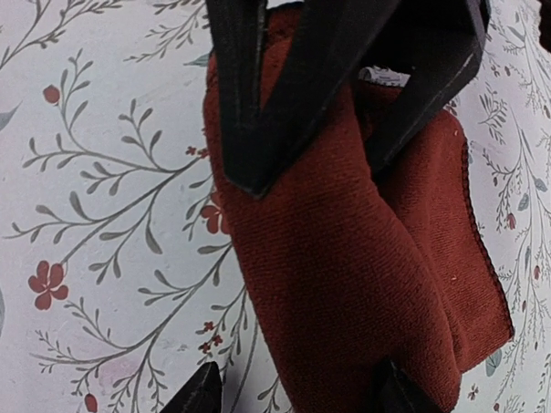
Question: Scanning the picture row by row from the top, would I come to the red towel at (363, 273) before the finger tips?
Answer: yes

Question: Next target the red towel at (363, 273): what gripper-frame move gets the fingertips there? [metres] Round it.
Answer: right: 0.02 m, then up: 0.04 m, then forward: 0.01 m

